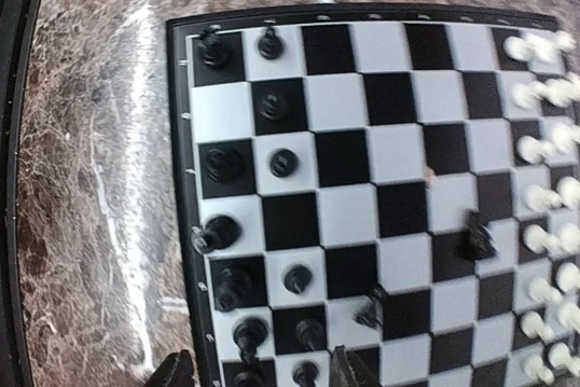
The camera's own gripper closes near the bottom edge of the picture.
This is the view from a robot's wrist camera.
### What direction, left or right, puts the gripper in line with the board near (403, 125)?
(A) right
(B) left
(A)

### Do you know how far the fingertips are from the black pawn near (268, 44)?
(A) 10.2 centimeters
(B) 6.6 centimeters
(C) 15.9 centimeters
(C)

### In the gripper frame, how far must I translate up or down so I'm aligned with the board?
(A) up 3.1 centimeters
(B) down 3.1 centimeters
(A)

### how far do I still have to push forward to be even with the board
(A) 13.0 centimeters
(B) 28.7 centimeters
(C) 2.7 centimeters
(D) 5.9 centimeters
(A)

